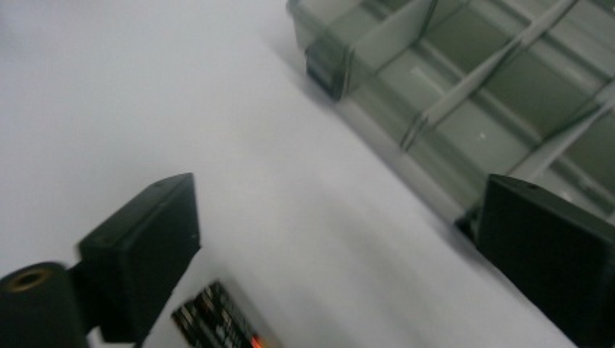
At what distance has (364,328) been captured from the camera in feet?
0.501

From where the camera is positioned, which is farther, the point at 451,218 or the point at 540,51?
the point at 540,51

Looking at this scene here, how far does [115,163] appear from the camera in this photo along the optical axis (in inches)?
7.38

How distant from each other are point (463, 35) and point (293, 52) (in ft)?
0.331

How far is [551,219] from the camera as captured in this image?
68mm

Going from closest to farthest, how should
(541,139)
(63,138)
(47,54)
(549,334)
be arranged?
(549,334) < (541,139) < (63,138) < (47,54)

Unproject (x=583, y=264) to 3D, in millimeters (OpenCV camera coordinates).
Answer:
(54, 18, 61)

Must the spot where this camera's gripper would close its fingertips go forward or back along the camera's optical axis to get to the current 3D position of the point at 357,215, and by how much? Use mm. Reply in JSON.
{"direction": "forward", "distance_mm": 57}

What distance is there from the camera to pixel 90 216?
0.178m

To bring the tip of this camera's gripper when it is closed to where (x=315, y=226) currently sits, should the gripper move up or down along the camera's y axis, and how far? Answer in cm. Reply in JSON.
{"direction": "down", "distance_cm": 2.2}

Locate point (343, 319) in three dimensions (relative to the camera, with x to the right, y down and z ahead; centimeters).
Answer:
(1.8, 7.2, 15.5)

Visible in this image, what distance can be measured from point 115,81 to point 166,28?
0.165 ft

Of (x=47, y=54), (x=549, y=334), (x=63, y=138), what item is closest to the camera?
(x=549, y=334)

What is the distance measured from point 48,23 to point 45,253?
0.535 feet

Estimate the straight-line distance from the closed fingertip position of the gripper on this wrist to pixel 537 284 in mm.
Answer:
63

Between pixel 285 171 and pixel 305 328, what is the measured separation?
0.269 ft

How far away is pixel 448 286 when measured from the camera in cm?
15.6

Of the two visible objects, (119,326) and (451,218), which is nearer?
(119,326)

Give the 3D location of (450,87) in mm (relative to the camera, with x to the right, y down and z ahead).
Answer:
(86, -52, 189)

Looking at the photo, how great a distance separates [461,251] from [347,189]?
6.6cm

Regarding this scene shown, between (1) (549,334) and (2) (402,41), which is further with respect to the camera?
(2) (402,41)

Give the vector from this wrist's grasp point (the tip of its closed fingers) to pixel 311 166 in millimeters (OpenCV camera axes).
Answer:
(-6, -11, 67)

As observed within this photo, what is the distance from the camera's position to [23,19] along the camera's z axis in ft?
0.738

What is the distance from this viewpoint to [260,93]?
0.196m

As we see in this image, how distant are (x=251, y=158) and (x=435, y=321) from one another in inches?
5.03

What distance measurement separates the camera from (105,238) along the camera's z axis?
5.8cm

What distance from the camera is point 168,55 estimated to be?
20.9cm
